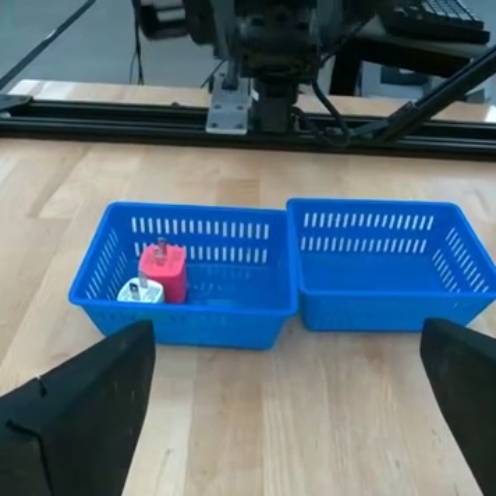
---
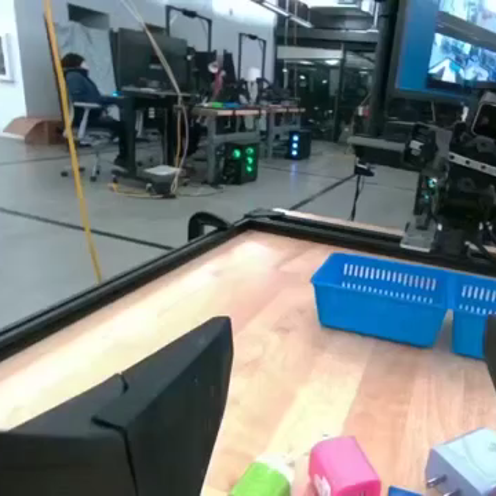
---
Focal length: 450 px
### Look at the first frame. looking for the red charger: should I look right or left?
Left.

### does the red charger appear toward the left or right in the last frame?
Right.

